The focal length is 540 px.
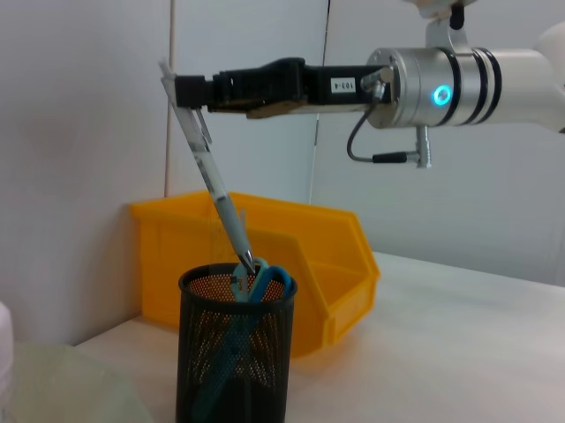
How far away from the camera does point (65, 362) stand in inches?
14.06

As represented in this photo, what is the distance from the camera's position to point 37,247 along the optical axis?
0.440 meters

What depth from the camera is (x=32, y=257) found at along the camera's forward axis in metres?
0.437

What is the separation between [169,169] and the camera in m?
0.575

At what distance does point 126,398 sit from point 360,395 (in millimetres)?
200

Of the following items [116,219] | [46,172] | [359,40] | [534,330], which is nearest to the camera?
[46,172]

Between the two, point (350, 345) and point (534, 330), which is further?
point (534, 330)

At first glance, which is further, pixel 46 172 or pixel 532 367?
pixel 532 367

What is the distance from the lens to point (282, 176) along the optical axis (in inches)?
32.90

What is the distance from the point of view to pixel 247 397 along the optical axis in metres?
0.356

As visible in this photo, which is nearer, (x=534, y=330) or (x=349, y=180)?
(x=534, y=330)

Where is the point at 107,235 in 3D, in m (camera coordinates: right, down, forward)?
(-0.159, 0.021, 0.506)

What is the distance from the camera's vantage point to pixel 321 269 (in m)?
0.574

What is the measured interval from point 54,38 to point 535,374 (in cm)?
50.6

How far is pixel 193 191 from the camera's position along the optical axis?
0.622 metres

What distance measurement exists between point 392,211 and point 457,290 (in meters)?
0.218

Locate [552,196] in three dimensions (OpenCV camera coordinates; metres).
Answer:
(0.404, -0.025, 0.797)

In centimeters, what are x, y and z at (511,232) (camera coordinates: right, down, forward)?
(35.8, 2.8, 82.8)

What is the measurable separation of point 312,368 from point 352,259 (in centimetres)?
13.2

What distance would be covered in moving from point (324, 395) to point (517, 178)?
534 millimetres

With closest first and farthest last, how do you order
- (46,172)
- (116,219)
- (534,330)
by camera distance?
(46,172)
(116,219)
(534,330)

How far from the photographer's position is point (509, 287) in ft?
2.434

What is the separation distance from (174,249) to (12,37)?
0.719ft
